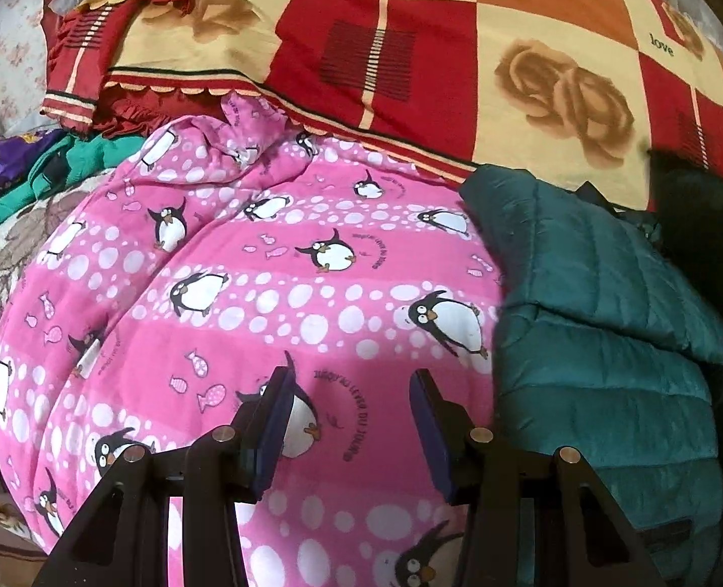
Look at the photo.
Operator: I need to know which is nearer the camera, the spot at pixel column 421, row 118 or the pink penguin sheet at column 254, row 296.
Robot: pink penguin sheet at column 254, row 296
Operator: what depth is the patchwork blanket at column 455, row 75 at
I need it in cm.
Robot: 31.1
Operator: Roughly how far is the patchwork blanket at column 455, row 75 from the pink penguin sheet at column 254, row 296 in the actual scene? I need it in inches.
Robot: 14.0
